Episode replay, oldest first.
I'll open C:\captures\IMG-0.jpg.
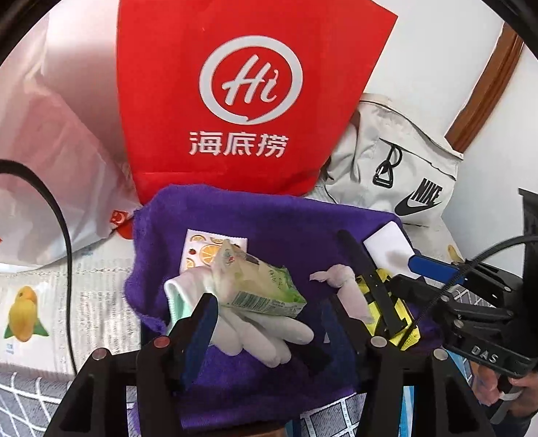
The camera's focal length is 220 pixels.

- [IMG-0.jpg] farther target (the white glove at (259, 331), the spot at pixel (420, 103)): the spot at pixel (420, 103)
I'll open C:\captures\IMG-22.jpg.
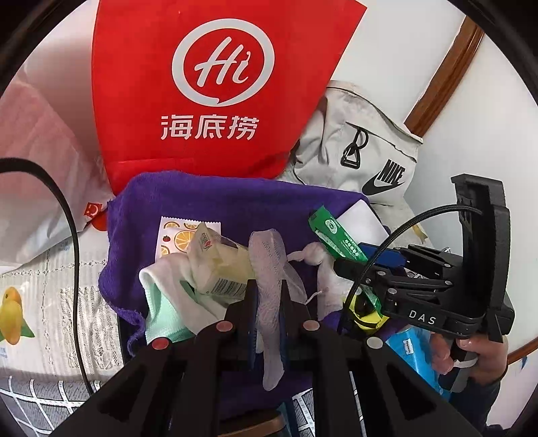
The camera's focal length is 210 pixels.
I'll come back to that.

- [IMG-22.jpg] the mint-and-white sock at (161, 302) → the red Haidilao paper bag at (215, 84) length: 17.6 cm
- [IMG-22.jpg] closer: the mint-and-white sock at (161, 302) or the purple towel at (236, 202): the mint-and-white sock
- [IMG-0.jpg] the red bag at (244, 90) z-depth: 16.4 cm
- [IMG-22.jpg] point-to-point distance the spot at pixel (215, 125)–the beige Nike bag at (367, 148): 22.4 cm
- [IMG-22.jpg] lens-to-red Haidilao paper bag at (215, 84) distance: 13.6 cm
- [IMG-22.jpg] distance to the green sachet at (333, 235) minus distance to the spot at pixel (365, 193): -11.0 cm
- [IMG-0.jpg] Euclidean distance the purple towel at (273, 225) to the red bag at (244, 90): 15.2 cm
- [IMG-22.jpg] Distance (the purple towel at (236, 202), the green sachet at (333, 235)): 11.2 cm
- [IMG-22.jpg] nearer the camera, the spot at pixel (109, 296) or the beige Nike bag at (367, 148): the spot at pixel (109, 296)
